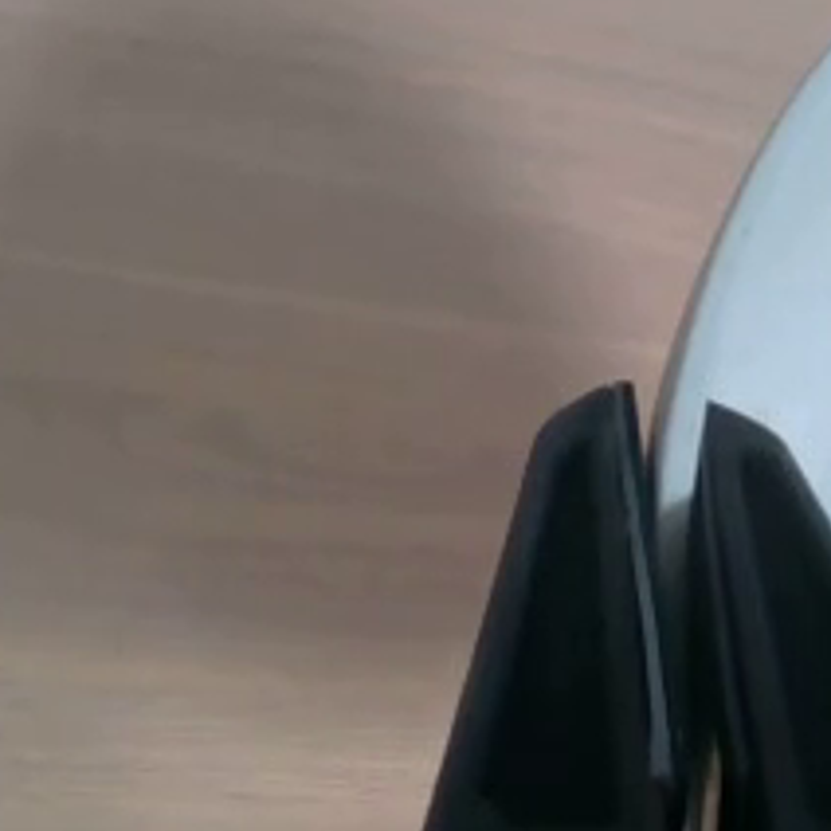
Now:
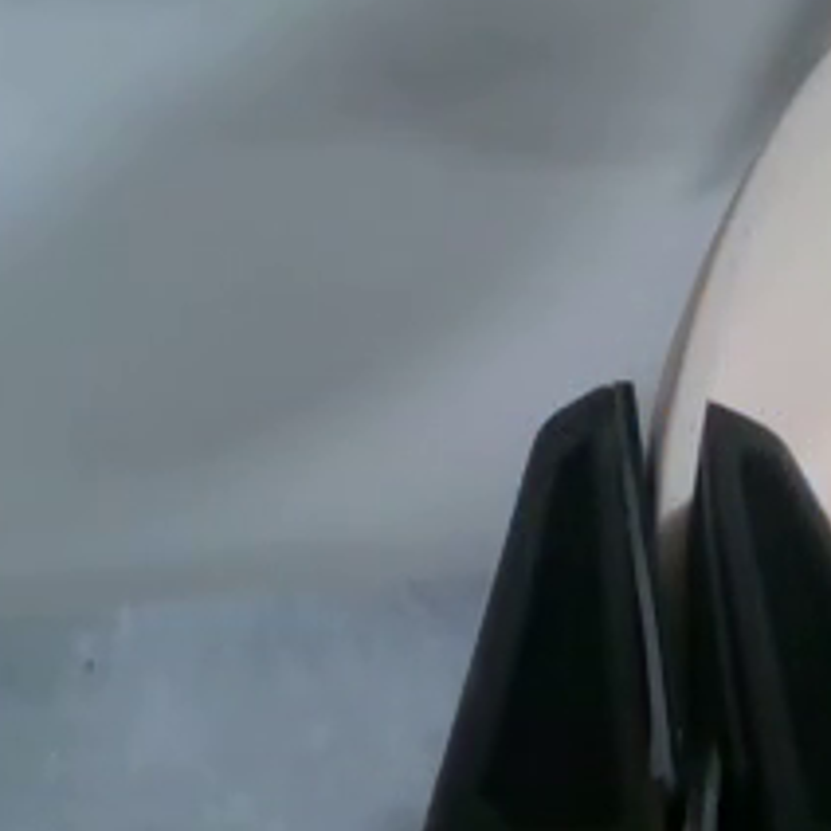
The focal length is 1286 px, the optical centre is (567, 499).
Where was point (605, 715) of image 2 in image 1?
on the gripper
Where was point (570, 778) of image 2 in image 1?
on the gripper
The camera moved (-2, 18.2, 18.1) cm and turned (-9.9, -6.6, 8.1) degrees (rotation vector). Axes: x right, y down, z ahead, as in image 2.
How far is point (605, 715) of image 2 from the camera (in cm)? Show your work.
Match in image 1: it moves with the camera, so can't triangulate
Depth by eye ≈ 7.8 cm
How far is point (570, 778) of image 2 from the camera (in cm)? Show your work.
Match in image 1: it moves with the camera, so can't triangulate
Depth by eye ≈ 7.5 cm
